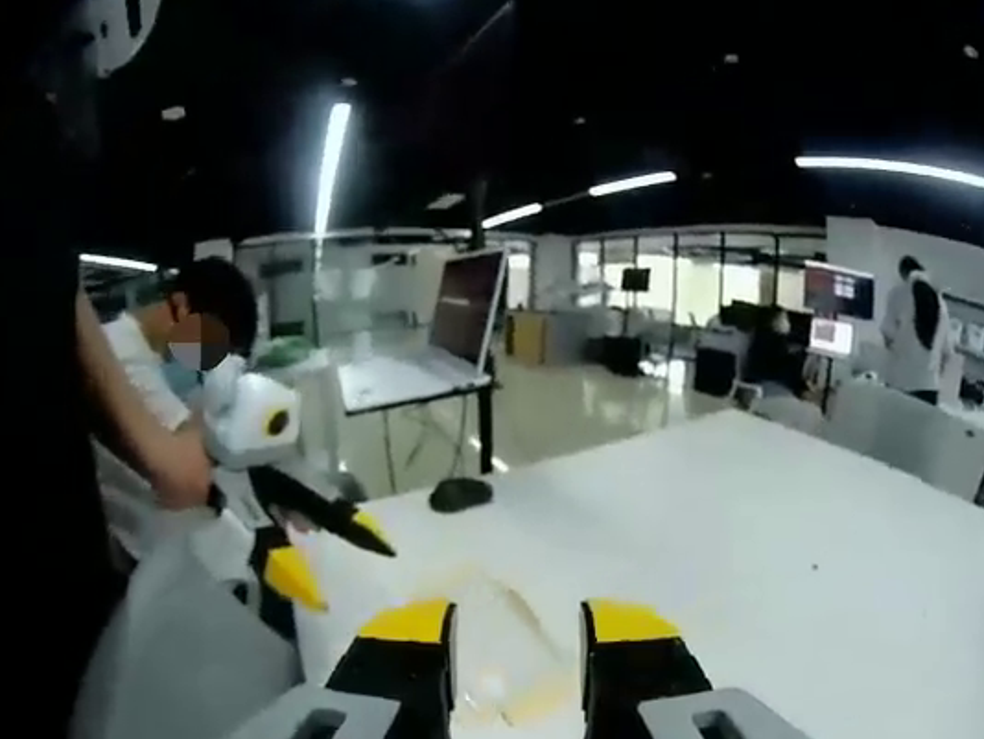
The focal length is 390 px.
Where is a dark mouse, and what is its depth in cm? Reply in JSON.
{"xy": [461, 492], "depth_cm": 57.2}
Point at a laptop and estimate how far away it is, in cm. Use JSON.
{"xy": [380, 382], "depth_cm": 73.4}
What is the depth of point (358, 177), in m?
3.577
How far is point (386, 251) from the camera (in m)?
4.898
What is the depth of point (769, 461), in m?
0.721
